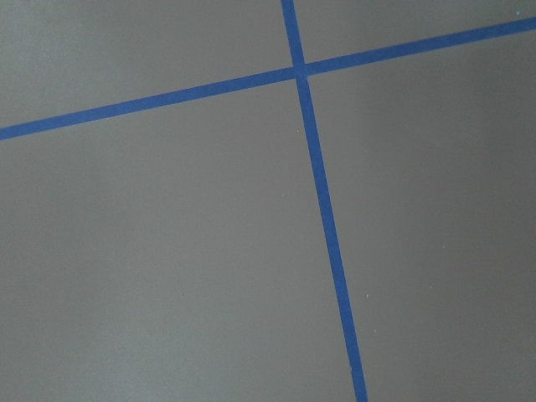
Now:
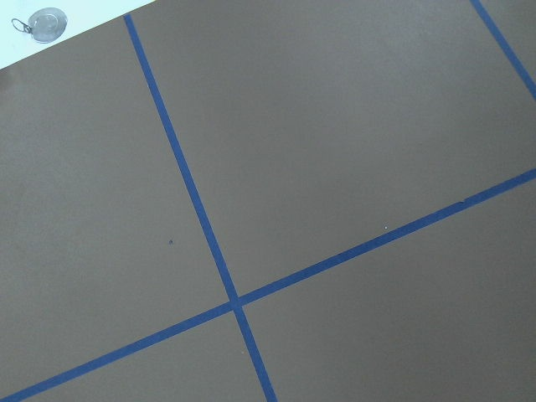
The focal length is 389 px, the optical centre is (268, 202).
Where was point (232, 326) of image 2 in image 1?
[291, 95]
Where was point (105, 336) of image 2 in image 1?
[128, 80]
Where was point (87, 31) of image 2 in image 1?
out of view
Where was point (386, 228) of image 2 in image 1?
[516, 12]
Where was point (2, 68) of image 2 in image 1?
out of view
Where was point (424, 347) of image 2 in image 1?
[516, 166]
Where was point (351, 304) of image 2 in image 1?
[444, 99]
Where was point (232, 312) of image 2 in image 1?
[294, 80]
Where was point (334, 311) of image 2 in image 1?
[421, 105]
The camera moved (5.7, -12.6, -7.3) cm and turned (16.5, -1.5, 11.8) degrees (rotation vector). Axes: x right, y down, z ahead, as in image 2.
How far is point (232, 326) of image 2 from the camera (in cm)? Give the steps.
Match in image 1: (291, 95)
Lens distortion: small
Without the rotation = (291, 95) rotated by (-16.5, 1.5, -11.8) degrees = (290, 205)
Shift in y = 205 − 326 = -121 px
Pixels from centre = 205 − 202 = 3 px
Depth = (focal length × move down − pixels from centre × move ahead) / shift = (389 × (-12.6) − 3 × (-7.3)) / (-121) = (-4901.4 − (-21.9)) / (-121) = -4879.5 / (-121) = 40.3 cm
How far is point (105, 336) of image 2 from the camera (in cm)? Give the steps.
Match in image 1: (128, 80)
Lens distortion: small
Without the rotation = (128, 80) rotated by (-16.5, 1.5, -11.8) degrees = (134, 224)
Shift in y = 224 − 336 = -112 px
Pixels from centre = 224 − 202 = 22 px
Depth = (focal length × move down − pixels from centre × move ahead) / shift = (389 × (-12.6) − 22 × (-7.3)) / (-112) = (-4901.4 − (-160.6)) / (-112) = -4740.8 / (-112) = 42.3 cm
